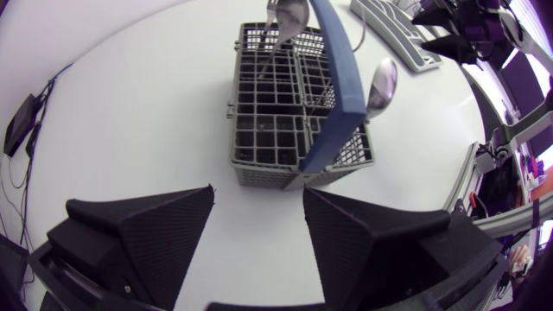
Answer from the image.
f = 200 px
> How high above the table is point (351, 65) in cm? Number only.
21.3
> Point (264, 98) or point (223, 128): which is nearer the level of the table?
point (223, 128)
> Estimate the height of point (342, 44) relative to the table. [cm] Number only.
21.6
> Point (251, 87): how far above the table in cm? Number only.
11.2
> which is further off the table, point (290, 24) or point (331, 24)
point (331, 24)
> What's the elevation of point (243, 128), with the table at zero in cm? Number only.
11.2
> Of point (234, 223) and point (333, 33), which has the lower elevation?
point (234, 223)
